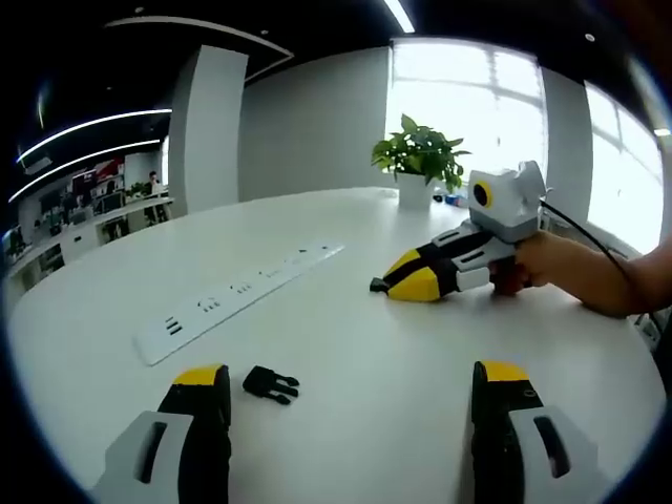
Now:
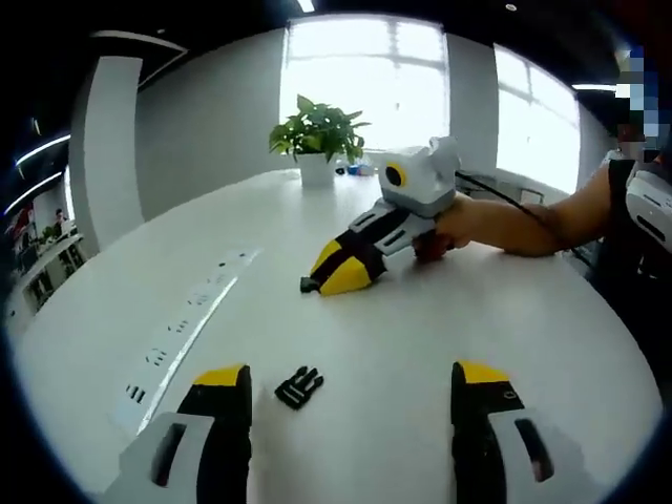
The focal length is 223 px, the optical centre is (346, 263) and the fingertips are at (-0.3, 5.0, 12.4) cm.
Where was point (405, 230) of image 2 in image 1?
[485, 252]
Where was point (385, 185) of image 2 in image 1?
[473, 204]
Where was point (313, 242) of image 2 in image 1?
[396, 253]
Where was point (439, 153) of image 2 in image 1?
[525, 176]
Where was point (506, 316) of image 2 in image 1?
[567, 367]
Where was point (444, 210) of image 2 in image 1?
[526, 238]
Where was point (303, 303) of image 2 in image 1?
[369, 302]
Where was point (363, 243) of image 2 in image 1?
[442, 256]
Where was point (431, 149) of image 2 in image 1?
[518, 172]
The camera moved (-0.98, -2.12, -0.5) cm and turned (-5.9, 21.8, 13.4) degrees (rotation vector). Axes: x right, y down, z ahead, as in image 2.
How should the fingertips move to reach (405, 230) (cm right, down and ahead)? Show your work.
Match in image 1: (485, 252)
Lens distortion: too large to triangulate
Depth by eye ≈ 22.0 cm
Right of the camera ≈ 6.1 cm
Down from the camera ≈ -3.4 cm
Offset = (right, down, depth) - fingertips = (6.1, -3.4, 22.0) - (-0.3, 5.0, 12.4) = (6.4, -8.4, 9.6) cm
If I closed now, would that point be between the fingertips? no
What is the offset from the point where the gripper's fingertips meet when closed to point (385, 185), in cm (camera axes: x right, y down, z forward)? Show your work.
Match in image 1: (473, 204)
Lens distortion: too large to triangulate
Depth by eye ≈ 22.8 cm
Right of the camera ≈ 4.3 cm
Down from the camera ≈ -8.5 cm
Offset = (right, down, depth) - fingertips = (4.3, -8.5, 22.8) - (-0.3, 5.0, 12.4) = (4.6, -13.5, 10.4) cm
If I closed now, would that point be between the fingertips? no
